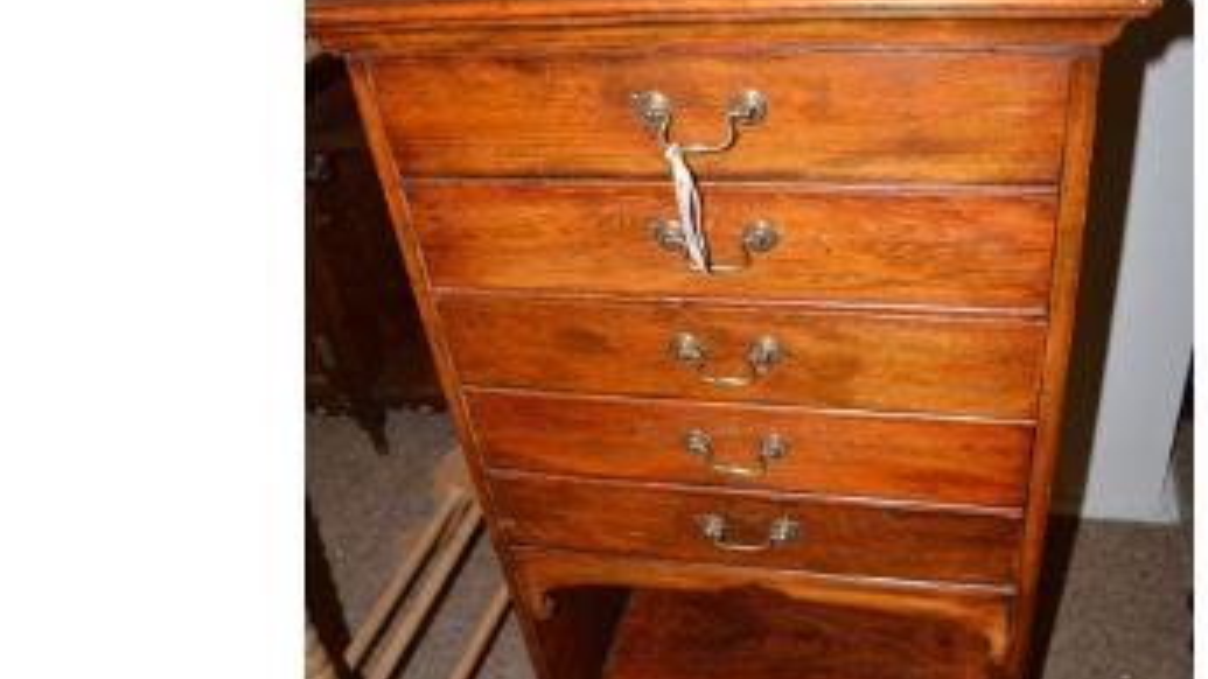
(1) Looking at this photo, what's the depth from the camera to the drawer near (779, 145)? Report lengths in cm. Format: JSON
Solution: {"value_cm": 83.1}
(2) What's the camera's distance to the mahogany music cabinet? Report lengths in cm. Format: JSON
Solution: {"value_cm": 91.2}
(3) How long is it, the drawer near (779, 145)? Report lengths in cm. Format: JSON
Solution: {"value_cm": 48.2}
